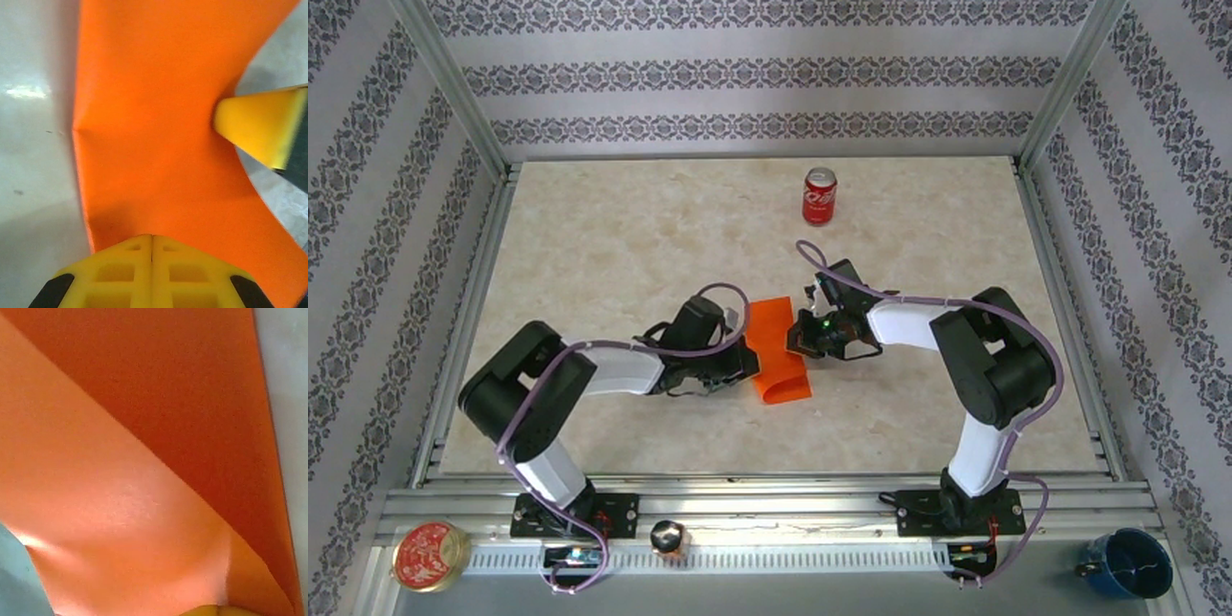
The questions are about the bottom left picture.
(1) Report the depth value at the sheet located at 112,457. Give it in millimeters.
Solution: Looks like 95 mm.
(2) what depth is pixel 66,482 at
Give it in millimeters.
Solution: Estimated at 108 mm.
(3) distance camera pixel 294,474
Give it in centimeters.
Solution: 7 cm or so.
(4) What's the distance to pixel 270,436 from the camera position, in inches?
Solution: Approximately 3 in.
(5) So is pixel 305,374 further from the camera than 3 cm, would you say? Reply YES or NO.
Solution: YES
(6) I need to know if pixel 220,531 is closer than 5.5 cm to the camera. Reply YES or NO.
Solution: NO
